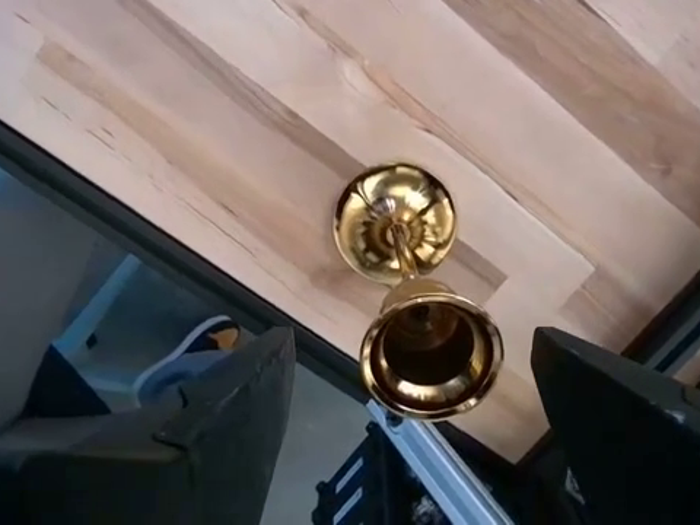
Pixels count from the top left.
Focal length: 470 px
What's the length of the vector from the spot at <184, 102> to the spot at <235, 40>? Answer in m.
about 0.041 m
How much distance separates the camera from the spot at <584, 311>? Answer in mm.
about 272 mm
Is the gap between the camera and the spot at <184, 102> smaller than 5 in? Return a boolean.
false
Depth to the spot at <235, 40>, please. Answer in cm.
about 24.0 cm
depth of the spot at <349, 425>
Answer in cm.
about 128.6 cm
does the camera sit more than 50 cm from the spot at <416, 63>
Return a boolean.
false
